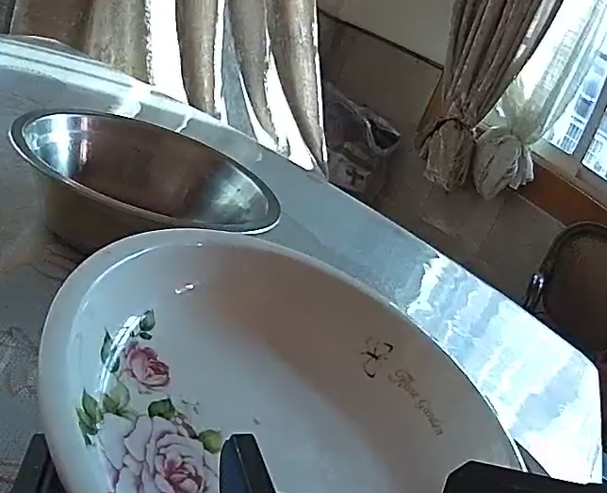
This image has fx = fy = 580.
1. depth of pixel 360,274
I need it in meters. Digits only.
0.488
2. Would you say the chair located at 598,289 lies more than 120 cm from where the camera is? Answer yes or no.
yes
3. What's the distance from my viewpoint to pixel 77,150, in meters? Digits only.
0.356
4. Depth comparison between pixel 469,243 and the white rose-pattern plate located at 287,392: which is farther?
pixel 469,243
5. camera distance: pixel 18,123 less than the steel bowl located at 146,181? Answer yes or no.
yes
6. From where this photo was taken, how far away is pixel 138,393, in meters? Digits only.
0.137
